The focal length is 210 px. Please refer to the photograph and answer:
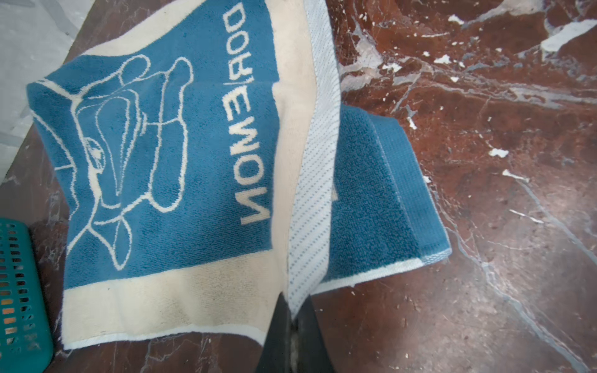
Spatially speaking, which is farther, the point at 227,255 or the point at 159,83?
the point at 159,83

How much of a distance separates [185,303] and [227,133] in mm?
132

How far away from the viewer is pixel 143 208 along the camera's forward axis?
0.183 m

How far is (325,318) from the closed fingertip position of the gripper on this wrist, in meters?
0.064

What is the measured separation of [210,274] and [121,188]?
0.404ft

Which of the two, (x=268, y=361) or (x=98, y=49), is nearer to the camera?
(x=268, y=361)

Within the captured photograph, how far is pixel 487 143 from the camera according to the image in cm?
12.7

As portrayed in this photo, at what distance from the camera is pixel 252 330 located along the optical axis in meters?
0.154

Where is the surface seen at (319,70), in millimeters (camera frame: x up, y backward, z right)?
(82, -160, 17)

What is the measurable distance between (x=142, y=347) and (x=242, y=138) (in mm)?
206

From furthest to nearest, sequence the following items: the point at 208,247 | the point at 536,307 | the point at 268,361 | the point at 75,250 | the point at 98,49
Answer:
1. the point at 98,49
2. the point at 75,250
3. the point at 208,247
4. the point at 536,307
5. the point at 268,361

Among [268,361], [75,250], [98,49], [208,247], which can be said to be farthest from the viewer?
[98,49]

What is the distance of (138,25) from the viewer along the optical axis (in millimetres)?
262

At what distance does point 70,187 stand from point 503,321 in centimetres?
38.0

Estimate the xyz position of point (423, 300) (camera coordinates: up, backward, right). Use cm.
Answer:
(-6.5, -12.6, 7.6)

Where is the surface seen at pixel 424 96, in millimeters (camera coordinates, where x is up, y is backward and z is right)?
(57, -143, 87)

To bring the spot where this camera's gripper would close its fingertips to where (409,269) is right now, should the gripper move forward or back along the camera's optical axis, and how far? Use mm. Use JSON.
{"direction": "forward", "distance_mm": 34}

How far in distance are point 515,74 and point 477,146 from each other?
4.7cm

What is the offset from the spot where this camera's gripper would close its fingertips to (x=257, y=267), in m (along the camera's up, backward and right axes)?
(-0.005, -0.059, -0.028)

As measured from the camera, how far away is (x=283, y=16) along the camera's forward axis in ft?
0.613

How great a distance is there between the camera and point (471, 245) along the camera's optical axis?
4.82 inches

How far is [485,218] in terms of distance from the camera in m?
0.122

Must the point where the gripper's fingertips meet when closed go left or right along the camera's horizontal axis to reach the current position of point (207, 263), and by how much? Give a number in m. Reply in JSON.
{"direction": "left", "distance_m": 0.068}

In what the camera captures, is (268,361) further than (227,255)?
No

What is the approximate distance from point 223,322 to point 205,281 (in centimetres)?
3.2

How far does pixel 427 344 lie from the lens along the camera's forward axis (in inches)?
4.82

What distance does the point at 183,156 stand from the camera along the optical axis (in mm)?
180
